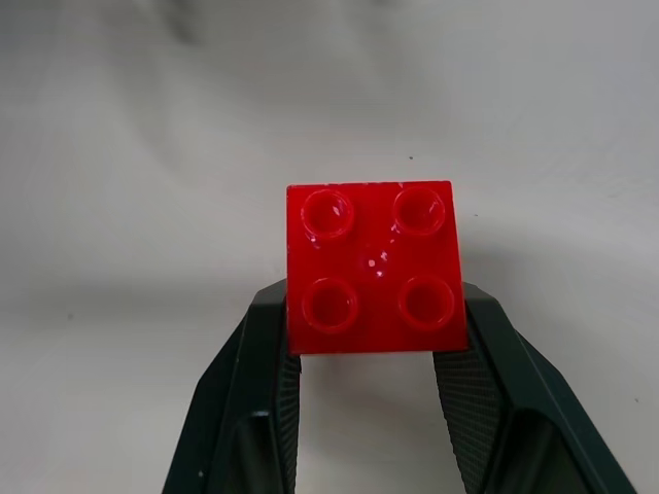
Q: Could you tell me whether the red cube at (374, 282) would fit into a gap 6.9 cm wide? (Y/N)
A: Y
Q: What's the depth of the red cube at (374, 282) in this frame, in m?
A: 0.071
